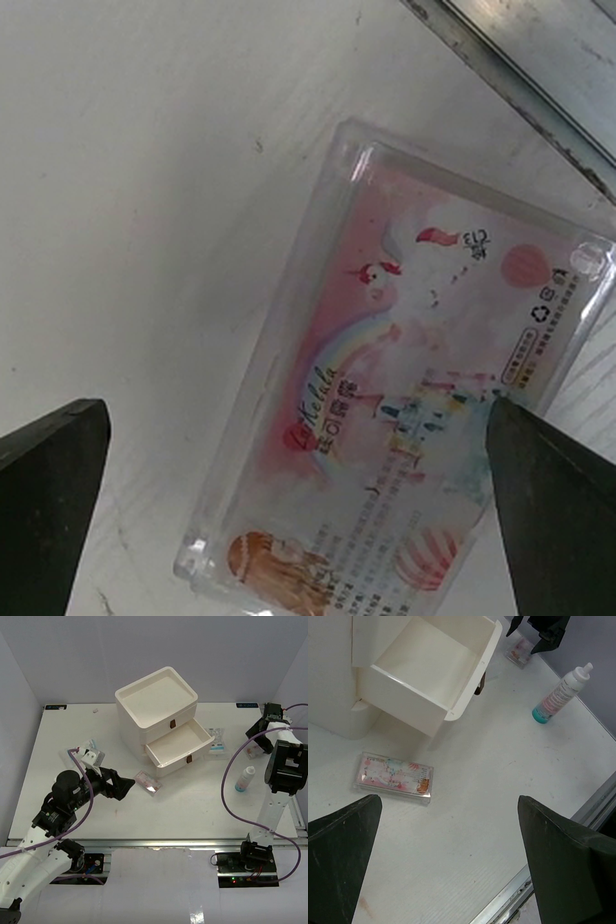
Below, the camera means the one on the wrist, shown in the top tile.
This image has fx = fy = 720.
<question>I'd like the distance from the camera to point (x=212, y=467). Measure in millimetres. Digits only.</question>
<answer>177</answer>
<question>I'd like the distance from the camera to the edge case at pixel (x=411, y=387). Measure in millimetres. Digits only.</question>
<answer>151</answer>
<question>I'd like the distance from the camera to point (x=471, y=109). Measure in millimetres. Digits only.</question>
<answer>146</answer>
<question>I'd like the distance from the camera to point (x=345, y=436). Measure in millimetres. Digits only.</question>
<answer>157</answer>
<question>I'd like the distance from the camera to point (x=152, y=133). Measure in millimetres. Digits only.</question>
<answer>158</answer>
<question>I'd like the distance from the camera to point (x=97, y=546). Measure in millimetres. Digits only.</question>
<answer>189</answer>
